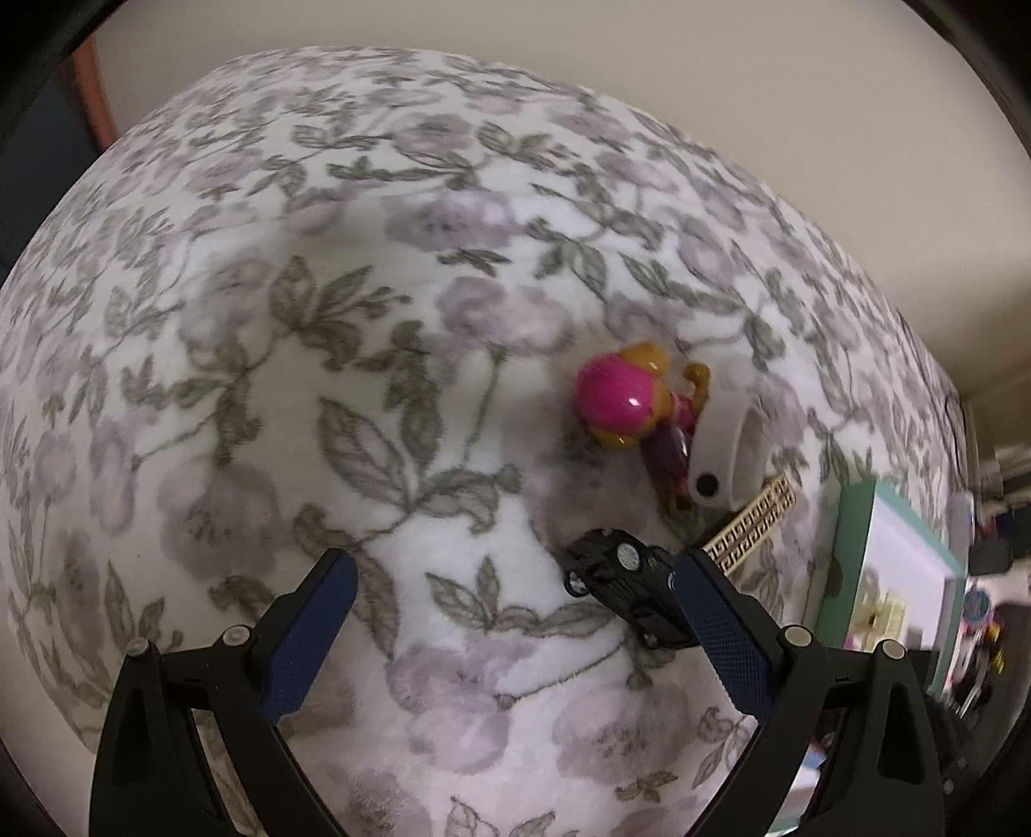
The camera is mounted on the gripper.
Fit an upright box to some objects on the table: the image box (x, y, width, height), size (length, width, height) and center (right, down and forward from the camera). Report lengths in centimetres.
white plastic ring: [688, 390, 81, 121]; [5.4, 4.8, 4.4]; [9.4, 1.6, 15.8] cm

